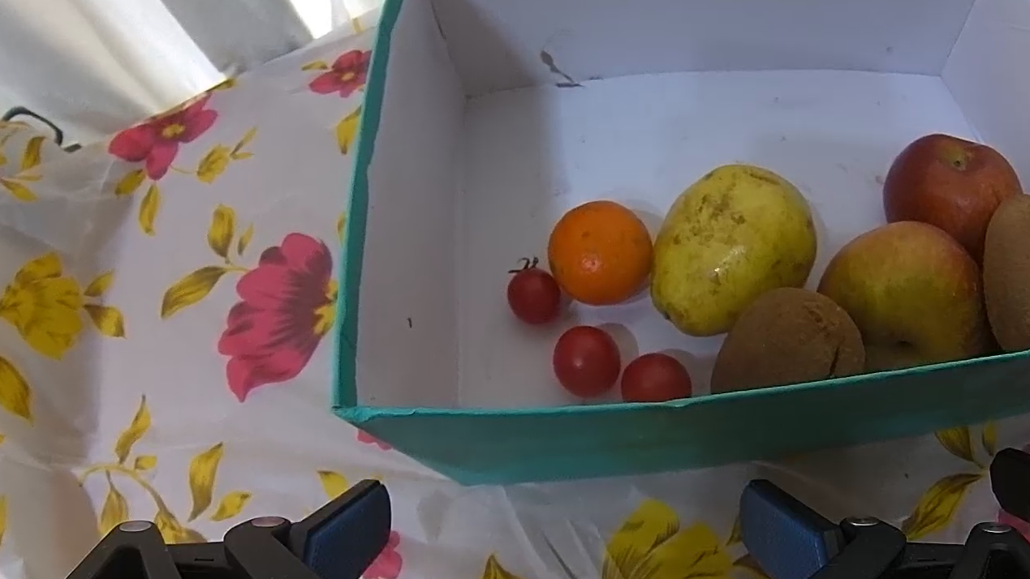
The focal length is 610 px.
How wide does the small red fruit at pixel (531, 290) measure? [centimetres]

2.5 cm

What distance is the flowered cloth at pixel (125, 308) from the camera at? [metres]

0.288 m

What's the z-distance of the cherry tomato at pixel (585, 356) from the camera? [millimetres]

223 mm

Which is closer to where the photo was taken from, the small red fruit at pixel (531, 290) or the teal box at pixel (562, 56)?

the small red fruit

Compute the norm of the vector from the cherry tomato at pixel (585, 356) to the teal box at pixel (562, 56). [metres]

0.161 m

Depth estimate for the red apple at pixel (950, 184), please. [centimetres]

20.3 cm

